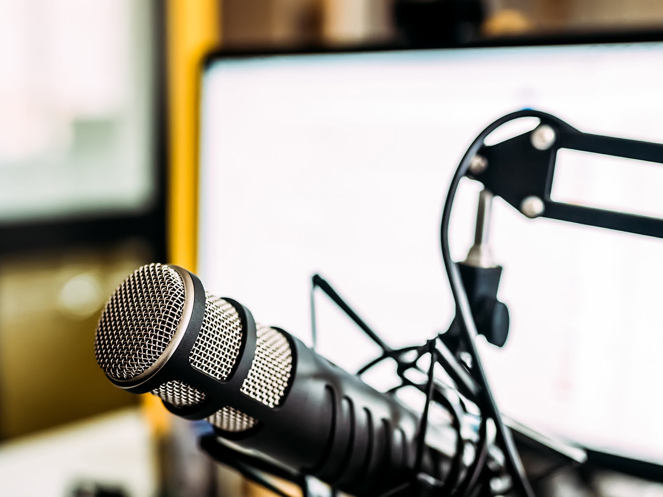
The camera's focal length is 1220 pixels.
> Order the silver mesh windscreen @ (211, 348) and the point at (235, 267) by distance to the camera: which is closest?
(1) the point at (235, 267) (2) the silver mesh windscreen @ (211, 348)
(2) the silver mesh windscreen @ (211, 348)
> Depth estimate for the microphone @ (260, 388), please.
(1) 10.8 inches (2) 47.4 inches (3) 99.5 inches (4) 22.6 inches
(4) 22.6 inches
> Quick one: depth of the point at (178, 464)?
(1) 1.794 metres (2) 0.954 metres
(2) 0.954 metres
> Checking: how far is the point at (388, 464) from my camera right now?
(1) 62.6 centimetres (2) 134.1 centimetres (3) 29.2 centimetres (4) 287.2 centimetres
(1) 62.6 centimetres
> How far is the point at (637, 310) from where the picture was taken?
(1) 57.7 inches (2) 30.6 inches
(2) 30.6 inches
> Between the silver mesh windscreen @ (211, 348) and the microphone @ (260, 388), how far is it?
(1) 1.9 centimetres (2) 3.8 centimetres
(2) 3.8 centimetres
